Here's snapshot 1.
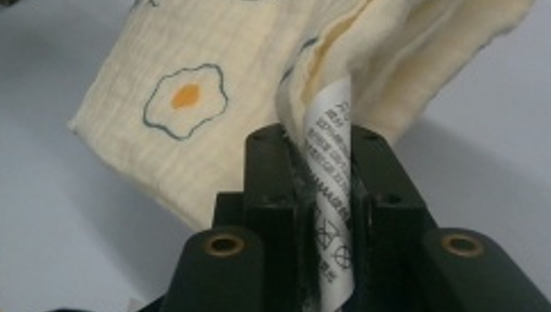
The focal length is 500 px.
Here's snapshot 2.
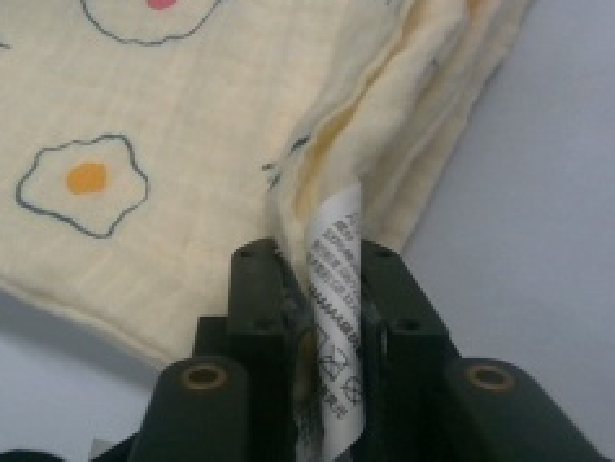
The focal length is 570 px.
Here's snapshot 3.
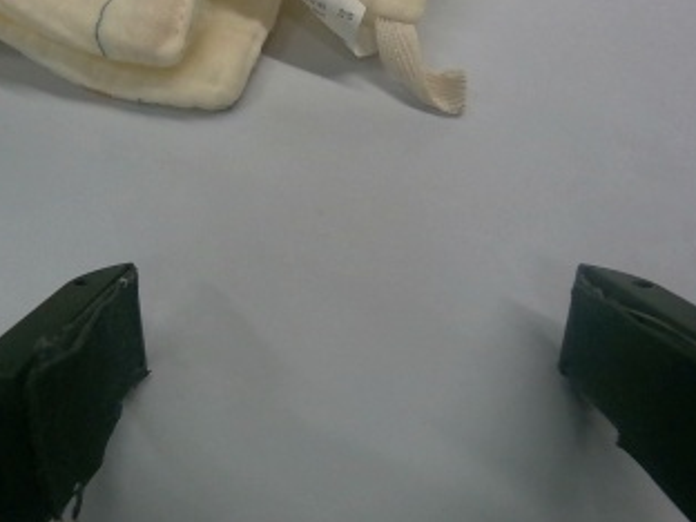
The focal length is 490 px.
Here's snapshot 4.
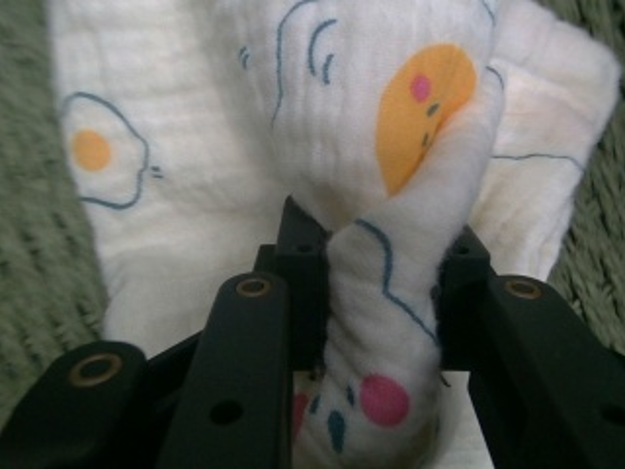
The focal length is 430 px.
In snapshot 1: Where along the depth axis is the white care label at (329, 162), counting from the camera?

0.086 m

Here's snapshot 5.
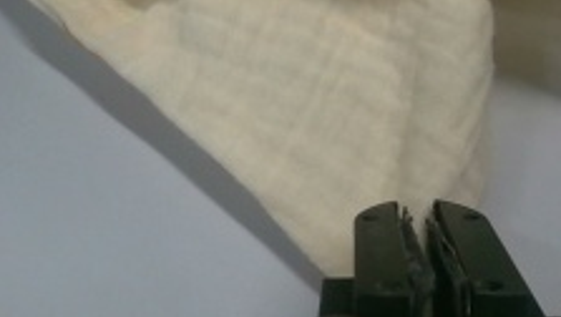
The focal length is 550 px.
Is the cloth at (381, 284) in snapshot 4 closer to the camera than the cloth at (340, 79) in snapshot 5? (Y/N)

Y

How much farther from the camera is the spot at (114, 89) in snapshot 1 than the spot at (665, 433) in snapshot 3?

0.096 m

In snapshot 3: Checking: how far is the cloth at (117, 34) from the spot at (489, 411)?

0.123 m

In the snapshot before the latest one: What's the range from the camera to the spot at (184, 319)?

0.102 m

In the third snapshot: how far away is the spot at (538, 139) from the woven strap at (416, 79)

0.037 m

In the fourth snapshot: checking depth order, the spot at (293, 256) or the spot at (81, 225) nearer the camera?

The spot at (293, 256)

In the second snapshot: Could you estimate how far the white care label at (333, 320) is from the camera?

0.083 m

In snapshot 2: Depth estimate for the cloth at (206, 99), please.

0.158 m

